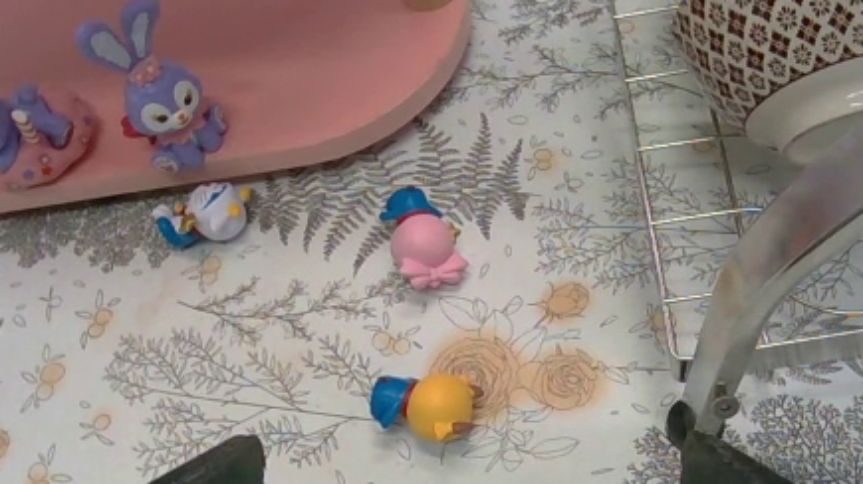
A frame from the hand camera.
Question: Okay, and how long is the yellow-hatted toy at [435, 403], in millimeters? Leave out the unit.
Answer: 44

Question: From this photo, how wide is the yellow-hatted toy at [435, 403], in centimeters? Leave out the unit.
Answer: 2.5

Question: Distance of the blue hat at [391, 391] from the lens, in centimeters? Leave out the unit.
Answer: 32.8

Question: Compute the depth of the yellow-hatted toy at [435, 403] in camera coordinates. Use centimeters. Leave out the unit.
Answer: 31.8

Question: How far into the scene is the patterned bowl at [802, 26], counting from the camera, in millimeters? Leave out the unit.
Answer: 262

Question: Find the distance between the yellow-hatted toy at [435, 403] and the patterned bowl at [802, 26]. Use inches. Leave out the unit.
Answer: 7.5

